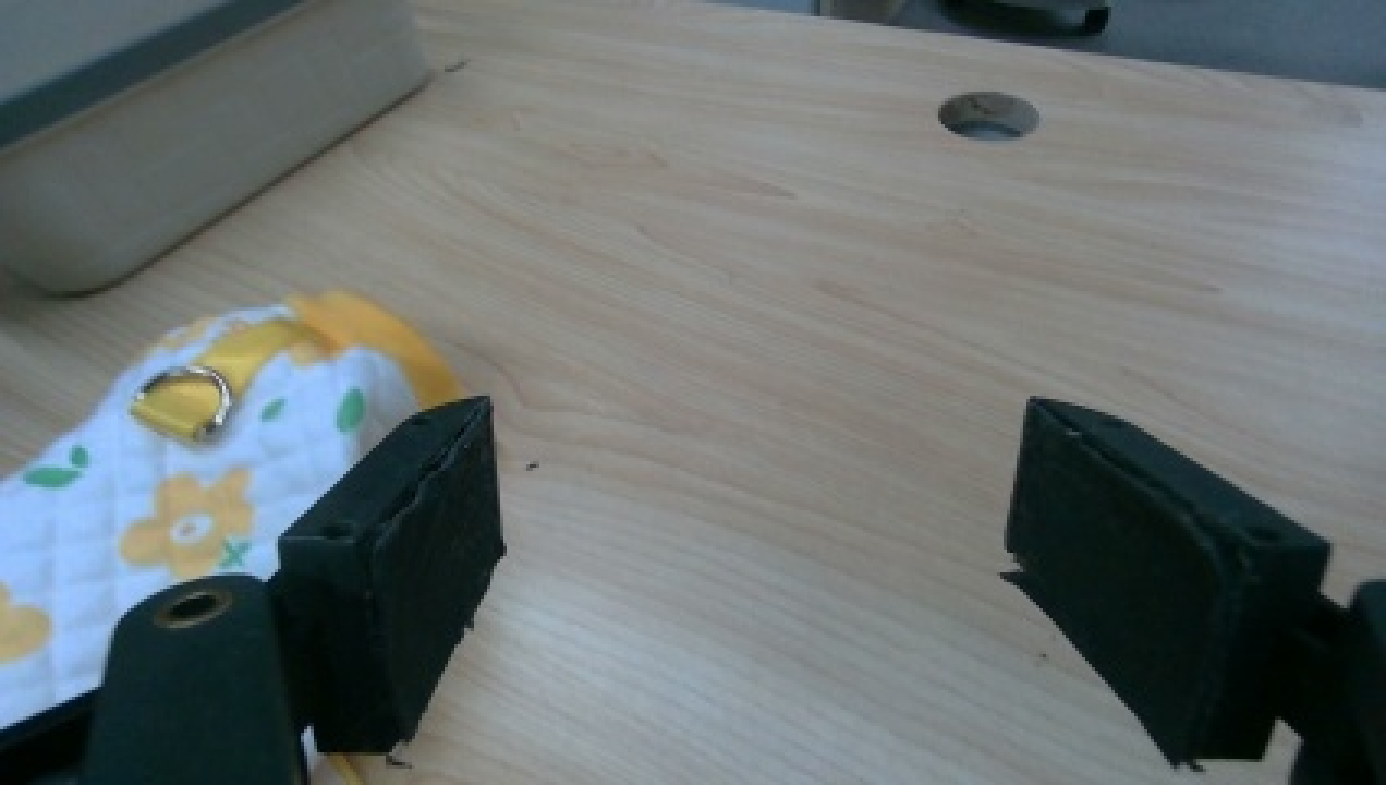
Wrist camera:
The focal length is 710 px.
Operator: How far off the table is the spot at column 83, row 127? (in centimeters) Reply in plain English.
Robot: Its height is 6.9 cm.
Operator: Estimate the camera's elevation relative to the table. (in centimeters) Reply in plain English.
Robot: It's 19.9 cm up.
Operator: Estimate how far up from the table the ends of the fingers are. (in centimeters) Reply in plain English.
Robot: I'd estimate 10.9 cm.
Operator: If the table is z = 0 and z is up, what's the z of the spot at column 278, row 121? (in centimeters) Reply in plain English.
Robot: It's 3.0 cm up.
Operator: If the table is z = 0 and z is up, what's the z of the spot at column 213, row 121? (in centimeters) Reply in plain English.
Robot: Its height is 4.6 cm.
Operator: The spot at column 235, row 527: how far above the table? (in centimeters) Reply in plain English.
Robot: It's 5.8 cm up.
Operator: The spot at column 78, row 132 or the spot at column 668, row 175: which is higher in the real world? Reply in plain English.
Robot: The spot at column 78, row 132 is higher.
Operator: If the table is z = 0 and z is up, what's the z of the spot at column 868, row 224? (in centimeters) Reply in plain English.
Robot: It's 0.0 cm up.
